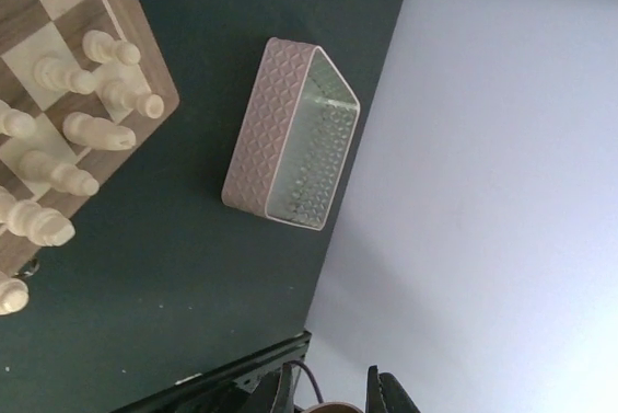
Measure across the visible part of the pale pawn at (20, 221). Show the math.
Real span ≈ 1.5 cm
Endpoints: (15, 233), (29, 201)
Apparent span = √((29 - 15)² + (233 - 201)²) = 35 px
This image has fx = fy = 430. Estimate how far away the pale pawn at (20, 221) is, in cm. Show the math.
Depth = focal length × real span / apparent span = 430 × 1.5 / 35 = 18.4 cm
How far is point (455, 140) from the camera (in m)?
0.752
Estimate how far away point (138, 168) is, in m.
0.309
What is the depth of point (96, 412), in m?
0.346
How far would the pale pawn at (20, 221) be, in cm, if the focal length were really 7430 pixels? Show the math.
Depth = focal length × real span / apparent span = 7430 × 1.5 / 35 = 318.4 cm
